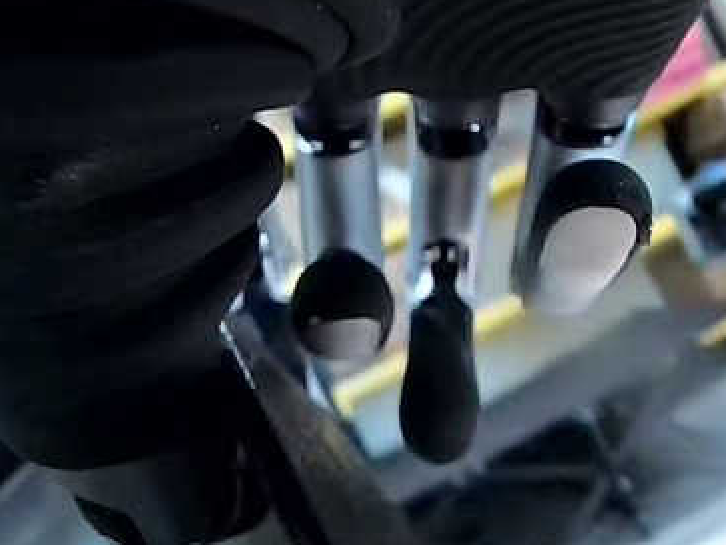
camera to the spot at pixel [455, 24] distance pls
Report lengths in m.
0.087
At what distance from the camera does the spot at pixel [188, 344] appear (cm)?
6.7
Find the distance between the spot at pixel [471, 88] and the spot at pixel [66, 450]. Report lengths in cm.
8.2
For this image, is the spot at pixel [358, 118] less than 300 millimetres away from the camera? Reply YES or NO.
YES.
